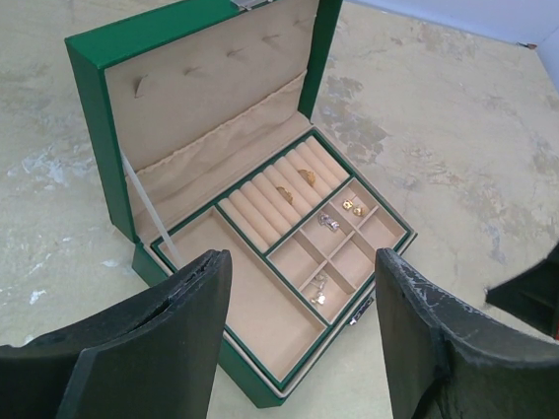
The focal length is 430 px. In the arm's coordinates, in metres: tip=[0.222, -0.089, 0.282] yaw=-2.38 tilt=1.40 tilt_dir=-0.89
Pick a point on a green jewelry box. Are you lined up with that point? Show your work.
Green jewelry box: pixel (229, 177)
Where the gripper would land if it went straight down: (185, 368)
Gap right in the picture ≈ 0.006 m
Gap up in the picture ≈ 0.159 m
Picture right, in the arm's axes = (cos(yaw), sin(yaw)) = (cos(-2.38), sin(-2.38)) = (-0.724, -0.690)
Picture up, in the arm's axes = (-sin(yaw), cos(yaw)) = (0.690, -0.724)
Move = gap right * picture right + gap up * picture up = 0.006 * (-0.724, -0.690) + 0.159 * (0.690, -0.724) = (0.105, -0.119) m
Target = tip + move = (0.222, -0.089) + (0.105, -0.119) = (0.327, -0.208) m
Length of the move = sqrt(0.105^2 + (-0.119)^2) = 0.159 m
Lined up (within 0.02 m)? 0.159 >= 0.02, so no
